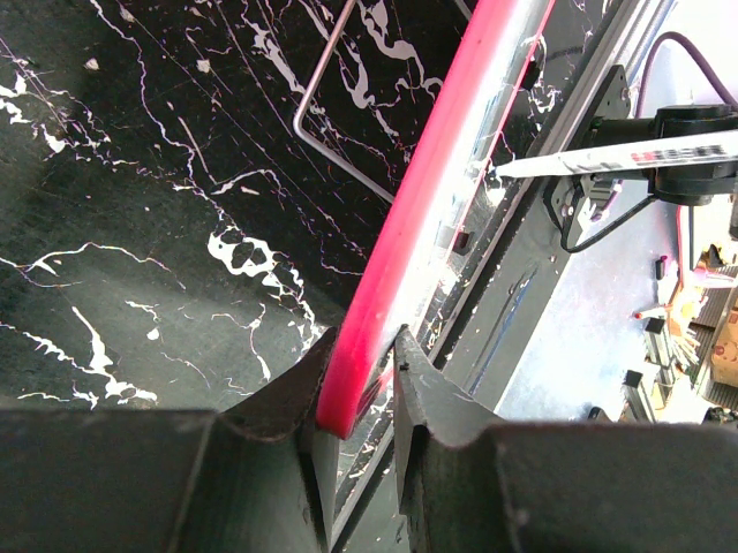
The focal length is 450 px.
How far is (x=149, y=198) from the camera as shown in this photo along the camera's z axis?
0.214m

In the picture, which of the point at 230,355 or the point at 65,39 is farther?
the point at 230,355

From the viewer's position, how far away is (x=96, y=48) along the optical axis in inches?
7.39

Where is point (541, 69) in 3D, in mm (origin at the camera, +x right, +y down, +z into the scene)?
(159, -197, 415)

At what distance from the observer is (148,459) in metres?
0.032

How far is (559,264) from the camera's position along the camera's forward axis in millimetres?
511

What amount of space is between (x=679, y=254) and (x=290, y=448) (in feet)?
3.242

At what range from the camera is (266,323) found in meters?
0.273

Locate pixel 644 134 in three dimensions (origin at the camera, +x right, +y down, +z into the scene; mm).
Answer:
(274, -147, 445)

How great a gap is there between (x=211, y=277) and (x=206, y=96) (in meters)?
0.092

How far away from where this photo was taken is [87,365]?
0.211 m

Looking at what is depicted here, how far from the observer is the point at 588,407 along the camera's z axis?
0.689 meters

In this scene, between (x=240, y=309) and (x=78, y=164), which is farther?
(x=240, y=309)

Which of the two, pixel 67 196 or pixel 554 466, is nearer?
pixel 554 466

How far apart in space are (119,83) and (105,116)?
1.6 centimetres

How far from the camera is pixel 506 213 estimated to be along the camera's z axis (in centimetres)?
43.9

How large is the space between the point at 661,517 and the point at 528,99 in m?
0.440
